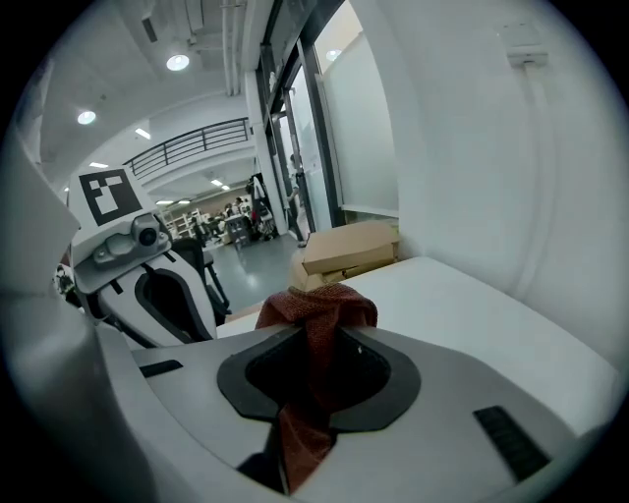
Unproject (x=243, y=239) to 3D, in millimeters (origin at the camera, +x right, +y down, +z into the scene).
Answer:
(-1953, -251, 3515)

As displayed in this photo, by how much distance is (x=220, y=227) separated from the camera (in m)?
3.79

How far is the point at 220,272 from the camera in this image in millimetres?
2354

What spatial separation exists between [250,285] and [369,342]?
2.14 m

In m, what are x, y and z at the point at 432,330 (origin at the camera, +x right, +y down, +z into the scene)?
(0.184, 0.133, 0.191)

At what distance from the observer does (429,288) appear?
0.899 ft

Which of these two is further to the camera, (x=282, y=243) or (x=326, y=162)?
(x=282, y=243)

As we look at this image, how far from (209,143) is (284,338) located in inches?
213.22

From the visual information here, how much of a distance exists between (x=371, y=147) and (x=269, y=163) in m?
3.17

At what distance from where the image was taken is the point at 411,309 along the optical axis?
0.791 feet

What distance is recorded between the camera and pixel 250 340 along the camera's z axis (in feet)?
0.23

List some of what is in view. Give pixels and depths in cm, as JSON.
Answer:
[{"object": "rust-red cloth", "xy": [321, 304], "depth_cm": 9.6}]

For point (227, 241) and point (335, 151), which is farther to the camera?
point (227, 241)

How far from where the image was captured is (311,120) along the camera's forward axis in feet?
3.95

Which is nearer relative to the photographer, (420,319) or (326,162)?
(420,319)

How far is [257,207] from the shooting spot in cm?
324.8

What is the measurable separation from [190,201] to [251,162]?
2.22m

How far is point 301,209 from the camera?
2.42 meters
